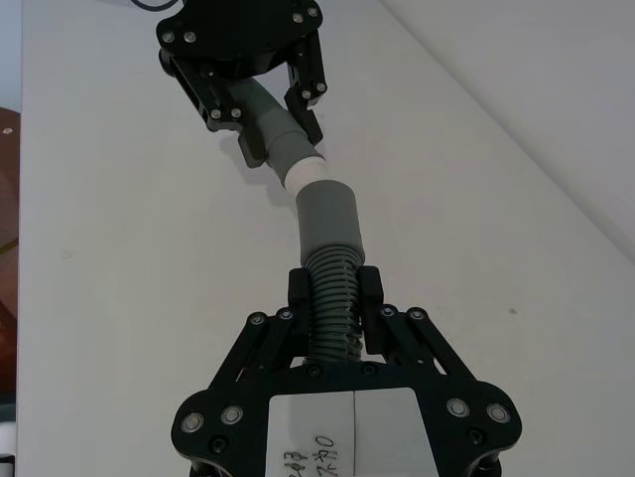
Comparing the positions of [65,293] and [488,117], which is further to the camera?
[488,117]

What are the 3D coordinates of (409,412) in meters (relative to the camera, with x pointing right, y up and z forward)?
(0.024, -0.047, 0.105)

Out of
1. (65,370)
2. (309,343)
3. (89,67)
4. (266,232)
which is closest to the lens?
(309,343)

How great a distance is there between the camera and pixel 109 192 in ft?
0.96

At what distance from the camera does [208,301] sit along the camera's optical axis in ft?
0.83

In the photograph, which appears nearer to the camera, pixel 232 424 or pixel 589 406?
pixel 232 424

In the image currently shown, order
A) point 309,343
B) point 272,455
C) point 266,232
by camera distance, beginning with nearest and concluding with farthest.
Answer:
point 272,455
point 309,343
point 266,232

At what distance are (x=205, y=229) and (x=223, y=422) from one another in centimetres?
19.7

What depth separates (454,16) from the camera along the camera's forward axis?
436mm

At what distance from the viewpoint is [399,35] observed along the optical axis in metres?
0.48

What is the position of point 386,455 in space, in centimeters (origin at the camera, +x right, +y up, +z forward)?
(1.7, -5.4, 9.7)

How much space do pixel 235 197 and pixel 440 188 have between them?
0.561ft

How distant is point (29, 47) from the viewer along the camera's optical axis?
1.266ft

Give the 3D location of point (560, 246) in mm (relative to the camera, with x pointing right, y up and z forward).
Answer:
(193, -7, 310)

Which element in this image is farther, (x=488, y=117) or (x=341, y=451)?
(x=488, y=117)

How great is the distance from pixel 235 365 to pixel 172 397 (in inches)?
4.42

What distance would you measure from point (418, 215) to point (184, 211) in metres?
0.18

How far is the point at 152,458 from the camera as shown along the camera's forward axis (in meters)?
0.20

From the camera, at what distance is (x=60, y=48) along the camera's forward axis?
0.39 meters

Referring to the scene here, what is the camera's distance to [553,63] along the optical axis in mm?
356

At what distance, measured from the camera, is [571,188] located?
1.150ft

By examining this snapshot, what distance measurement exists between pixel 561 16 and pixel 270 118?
0.30 meters

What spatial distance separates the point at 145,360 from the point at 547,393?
0.25 meters
